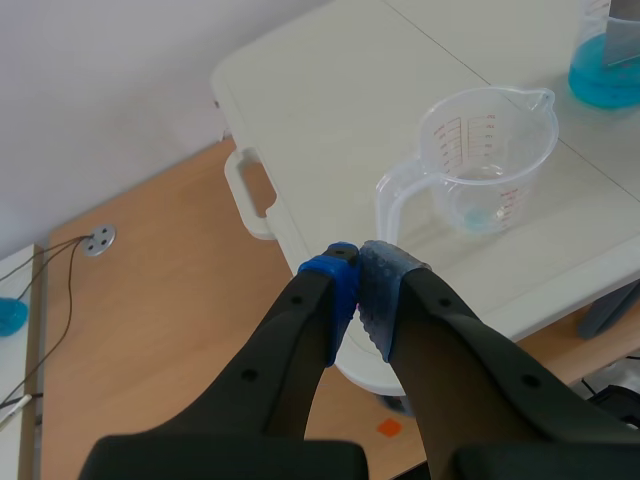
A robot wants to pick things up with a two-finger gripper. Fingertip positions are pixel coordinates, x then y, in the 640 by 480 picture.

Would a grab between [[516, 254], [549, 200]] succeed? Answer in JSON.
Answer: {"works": false, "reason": "misses"}

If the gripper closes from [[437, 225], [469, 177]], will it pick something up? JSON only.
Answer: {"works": true}

